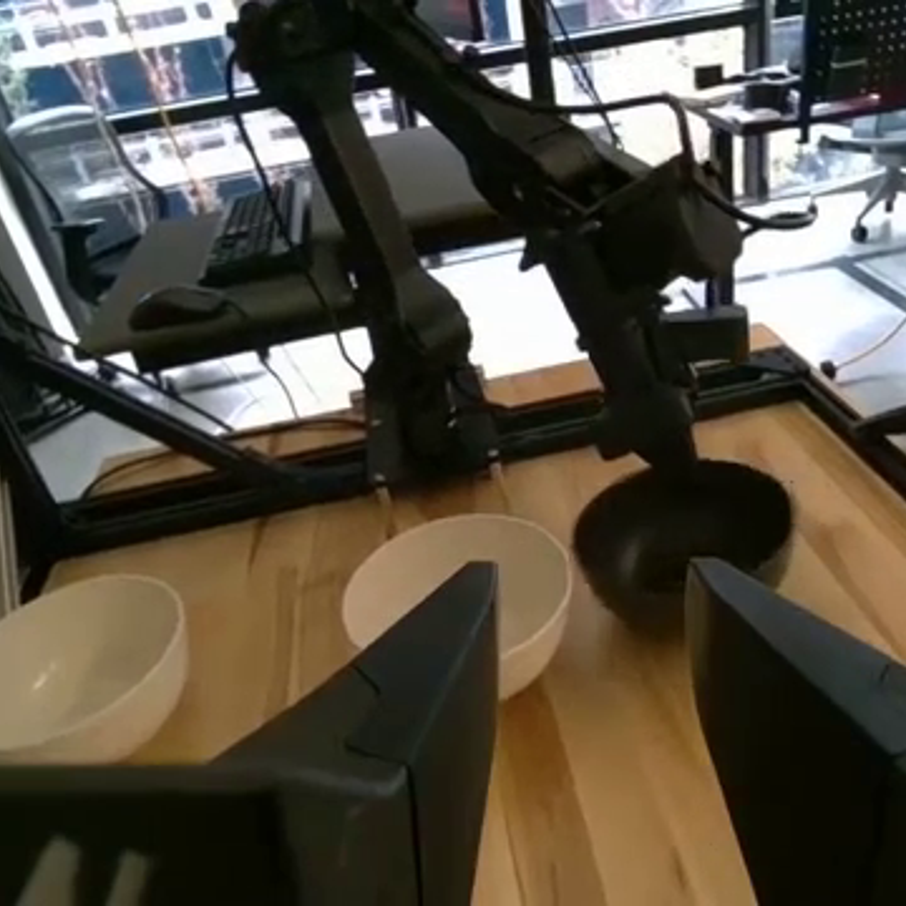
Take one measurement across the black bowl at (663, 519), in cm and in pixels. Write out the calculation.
Physical span: about 15.4 cm
Edges: (589, 584), (784, 491)
Span in pixels = sqrt((784 - 589)^2 + (584 - 491)^2) = 216 px
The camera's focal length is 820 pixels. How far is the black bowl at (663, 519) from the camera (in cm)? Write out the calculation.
Distance from the camera = focal length * physical span / span in pixels = 820 * 15.4 / 216 = 58.5 cm
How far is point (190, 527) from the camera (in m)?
0.768
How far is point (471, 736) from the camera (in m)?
0.082
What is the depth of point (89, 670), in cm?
58.2
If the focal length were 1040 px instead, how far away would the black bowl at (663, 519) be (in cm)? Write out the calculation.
Distance from the camera = focal length * physical span / span in pixels = 1040 * 15.4 / 216 = 74.1 cm
